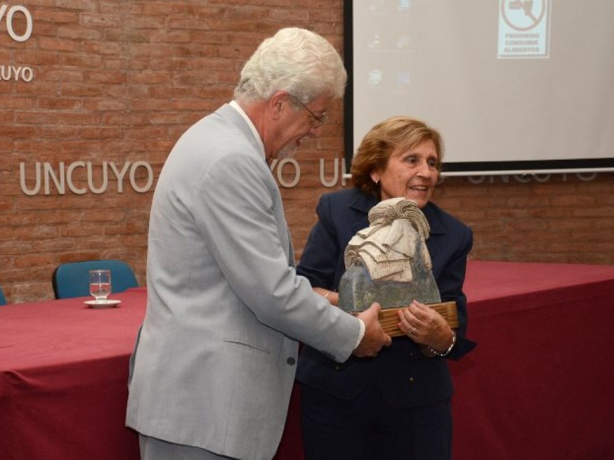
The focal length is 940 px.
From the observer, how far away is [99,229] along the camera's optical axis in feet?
18.4

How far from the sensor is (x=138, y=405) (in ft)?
6.33

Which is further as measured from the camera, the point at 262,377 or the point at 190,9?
the point at 190,9

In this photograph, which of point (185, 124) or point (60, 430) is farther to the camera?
point (185, 124)

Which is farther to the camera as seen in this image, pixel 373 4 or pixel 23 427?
pixel 373 4

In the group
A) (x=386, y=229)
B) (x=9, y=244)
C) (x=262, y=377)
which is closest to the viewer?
(x=262, y=377)

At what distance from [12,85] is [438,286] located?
3654 millimetres

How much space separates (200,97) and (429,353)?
389cm

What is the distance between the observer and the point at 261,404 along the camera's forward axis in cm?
190

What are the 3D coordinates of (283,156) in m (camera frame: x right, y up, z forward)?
(-0.05, 0.16, 2.06)

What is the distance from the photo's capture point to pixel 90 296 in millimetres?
4086

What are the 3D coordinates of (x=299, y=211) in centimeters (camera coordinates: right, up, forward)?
(-5, 12, 620)

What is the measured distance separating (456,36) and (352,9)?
74 centimetres

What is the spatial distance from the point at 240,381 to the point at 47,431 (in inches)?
21.8

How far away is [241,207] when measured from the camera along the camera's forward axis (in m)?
1.80

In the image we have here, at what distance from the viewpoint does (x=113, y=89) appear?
221 inches

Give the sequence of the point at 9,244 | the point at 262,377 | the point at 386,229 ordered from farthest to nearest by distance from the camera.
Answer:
1. the point at 9,244
2. the point at 386,229
3. the point at 262,377

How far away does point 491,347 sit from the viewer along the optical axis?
11.1 ft

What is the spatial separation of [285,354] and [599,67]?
5.28 m

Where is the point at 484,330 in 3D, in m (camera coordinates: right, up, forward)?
(0.63, -0.36, 3.35)

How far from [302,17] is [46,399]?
14.4 feet

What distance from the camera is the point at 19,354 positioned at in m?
2.28

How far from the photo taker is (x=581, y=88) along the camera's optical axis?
662cm
